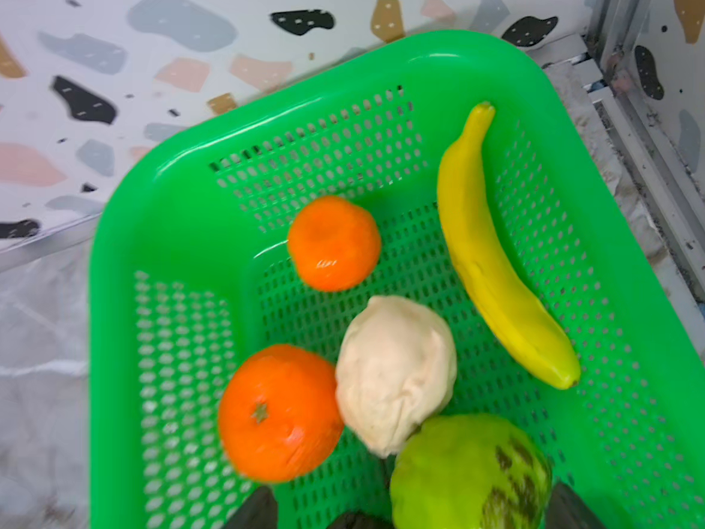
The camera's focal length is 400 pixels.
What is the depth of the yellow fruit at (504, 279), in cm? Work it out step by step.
Physical size ≈ 14.1 cm
Edge pixels: (458, 138), (537, 377)
Apparent size = √((537 - 458)² + (377 - 138)²) = 252 px
Distance from the camera = focal length · physical size / apparent size = 400 · 14.1 / 252 = 22.4 cm
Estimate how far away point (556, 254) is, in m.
0.22
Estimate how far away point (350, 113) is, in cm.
24.5
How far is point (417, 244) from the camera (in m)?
0.29
